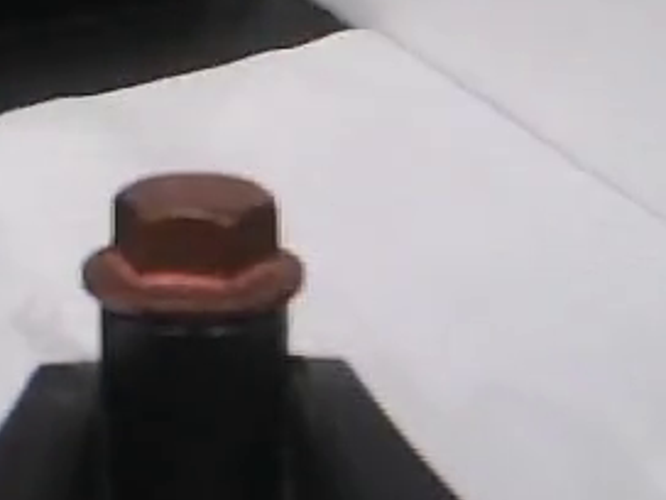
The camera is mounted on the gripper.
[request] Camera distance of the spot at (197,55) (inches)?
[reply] Roughly 23.7 inches
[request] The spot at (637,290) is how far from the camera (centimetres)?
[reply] Roughly 59.6 centimetres
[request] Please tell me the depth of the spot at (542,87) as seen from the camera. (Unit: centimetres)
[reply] Roughly 66.9 centimetres
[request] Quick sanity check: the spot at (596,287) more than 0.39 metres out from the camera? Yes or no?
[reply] Yes
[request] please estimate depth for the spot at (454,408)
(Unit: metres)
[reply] Roughly 0.492 metres
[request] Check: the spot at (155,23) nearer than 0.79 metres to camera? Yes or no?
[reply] Yes
